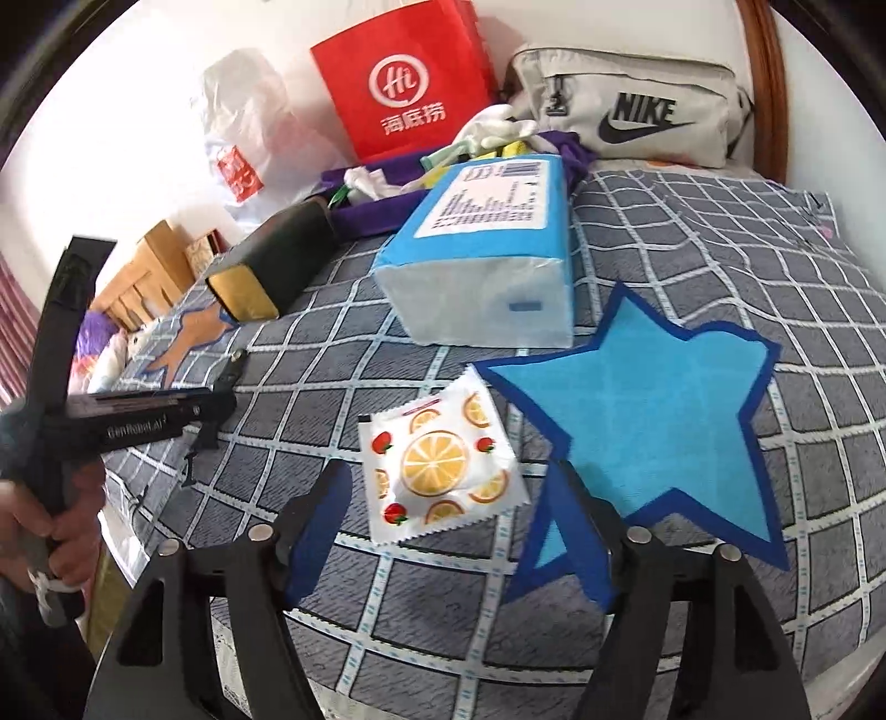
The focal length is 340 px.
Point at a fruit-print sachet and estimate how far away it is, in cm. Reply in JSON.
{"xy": [441, 466], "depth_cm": 13.8}
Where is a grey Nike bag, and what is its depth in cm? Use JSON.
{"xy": [601, 106], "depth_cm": 29.5}
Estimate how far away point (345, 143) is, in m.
0.456
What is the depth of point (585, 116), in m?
0.315
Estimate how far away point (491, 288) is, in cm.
14.6
